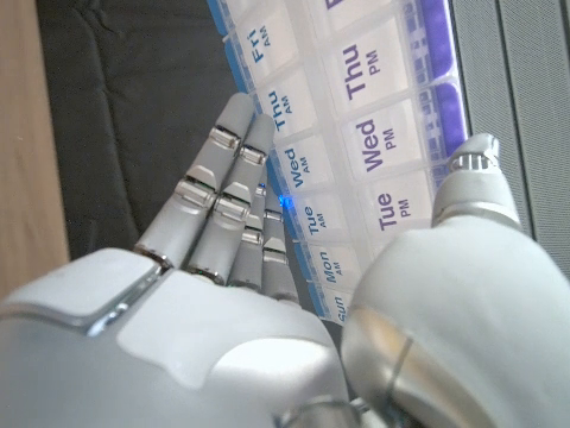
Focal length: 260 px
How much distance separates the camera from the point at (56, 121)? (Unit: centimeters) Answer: approximately 40.8 cm
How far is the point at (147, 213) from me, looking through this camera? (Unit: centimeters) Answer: approximately 44.0 cm
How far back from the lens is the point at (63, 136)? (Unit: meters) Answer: approximately 0.410 m
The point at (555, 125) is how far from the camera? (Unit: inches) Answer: approximately 41.5 in
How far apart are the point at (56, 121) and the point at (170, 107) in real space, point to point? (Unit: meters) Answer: approximately 0.169 m
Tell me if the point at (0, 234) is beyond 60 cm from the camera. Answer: no
